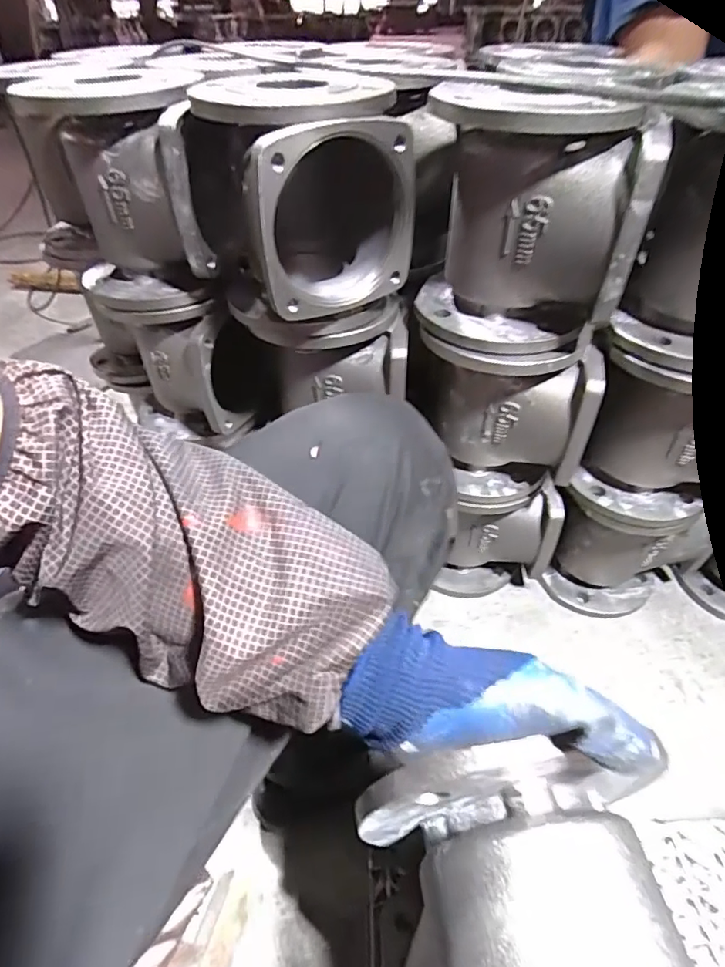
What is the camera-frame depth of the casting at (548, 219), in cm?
47.9
